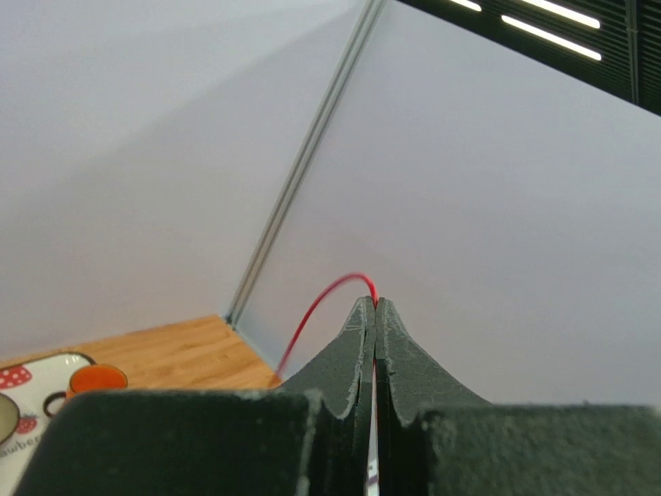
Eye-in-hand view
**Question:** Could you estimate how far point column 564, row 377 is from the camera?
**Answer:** 82.6 centimetres.

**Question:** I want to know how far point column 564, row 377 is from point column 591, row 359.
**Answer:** 6.3 centimetres.

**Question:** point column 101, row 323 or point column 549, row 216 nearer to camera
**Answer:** Point column 549, row 216.

